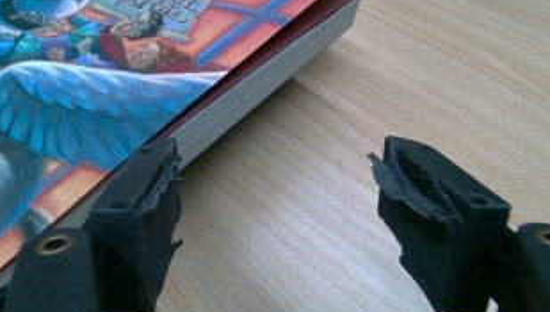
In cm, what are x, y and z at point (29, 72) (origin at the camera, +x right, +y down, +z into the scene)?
(-8.9, -3.0, 13.3)

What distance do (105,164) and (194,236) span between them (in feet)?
0.197

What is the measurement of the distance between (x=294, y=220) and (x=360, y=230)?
0.088ft

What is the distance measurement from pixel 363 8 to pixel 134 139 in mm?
209

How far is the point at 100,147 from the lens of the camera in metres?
0.108

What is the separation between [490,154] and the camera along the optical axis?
19.1 centimetres

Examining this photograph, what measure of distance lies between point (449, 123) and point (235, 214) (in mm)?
119

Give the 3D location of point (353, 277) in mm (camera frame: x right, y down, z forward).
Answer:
(29, 45, 149)

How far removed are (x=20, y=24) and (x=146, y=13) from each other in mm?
55

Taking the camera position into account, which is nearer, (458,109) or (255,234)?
(255,234)

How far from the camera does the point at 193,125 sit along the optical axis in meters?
0.122

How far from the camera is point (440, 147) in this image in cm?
19.2

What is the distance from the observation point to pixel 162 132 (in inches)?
4.47

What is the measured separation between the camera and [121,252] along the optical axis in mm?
67

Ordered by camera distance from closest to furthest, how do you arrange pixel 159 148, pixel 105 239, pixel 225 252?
pixel 105 239 < pixel 159 148 < pixel 225 252

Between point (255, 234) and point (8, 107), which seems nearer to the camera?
point (8, 107)

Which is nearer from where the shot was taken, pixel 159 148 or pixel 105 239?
pixel 105 239

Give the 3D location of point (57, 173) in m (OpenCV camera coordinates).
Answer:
(-0.060, 0.005, 0.103)

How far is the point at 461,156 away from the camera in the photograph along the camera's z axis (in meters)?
0.189

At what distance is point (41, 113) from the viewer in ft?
0.390

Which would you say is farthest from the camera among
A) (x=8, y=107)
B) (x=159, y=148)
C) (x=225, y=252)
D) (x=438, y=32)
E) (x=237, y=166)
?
(x=438, y=32)

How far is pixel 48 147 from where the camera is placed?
4.31 inches

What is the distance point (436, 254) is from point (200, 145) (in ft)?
0.271
